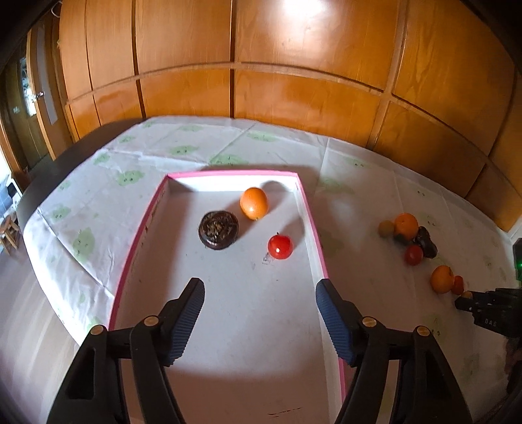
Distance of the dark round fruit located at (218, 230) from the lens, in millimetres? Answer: approx. 199 millimetres
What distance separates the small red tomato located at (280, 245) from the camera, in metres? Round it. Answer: approx. 0.19 metres
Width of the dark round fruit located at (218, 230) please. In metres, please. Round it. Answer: approx. 0.04 metres
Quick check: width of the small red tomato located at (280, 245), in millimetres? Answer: approx. 25 millimetres
